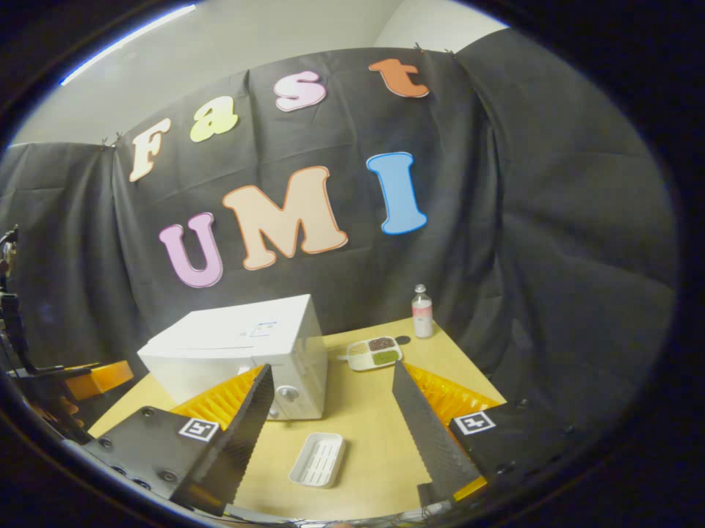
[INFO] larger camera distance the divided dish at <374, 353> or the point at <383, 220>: The point at <383, 220>
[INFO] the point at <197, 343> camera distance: 40.9 cm
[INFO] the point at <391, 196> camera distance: 74.5 cm
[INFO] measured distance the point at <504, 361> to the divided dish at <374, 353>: 66.2 cm
